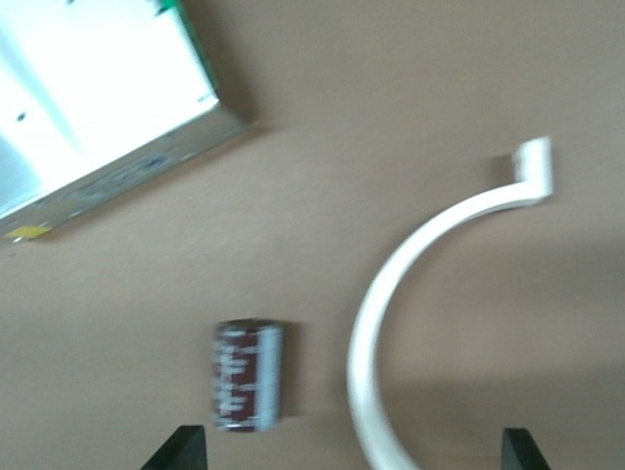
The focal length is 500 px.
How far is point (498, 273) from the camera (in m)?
0.236
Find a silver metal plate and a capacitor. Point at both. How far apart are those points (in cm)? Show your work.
Silver metal plate: pixel (71, 92), depth ≈ 20.7 cm
Capacitor: pixel (248, 374), depth ≈ 21.9 cm
Difference in the image plane ≈ 13.9 cm
Depth difference = 21.9 − 20.7 = 1.2 cm
Straight-line distance = √(difference in the image plane² + depth difference²) = √(13.9² + 1.2²) = 14.0 cm
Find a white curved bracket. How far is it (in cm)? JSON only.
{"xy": [366, 378], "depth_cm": 21.9}
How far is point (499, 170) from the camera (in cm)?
23.4
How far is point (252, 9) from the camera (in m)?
0.239
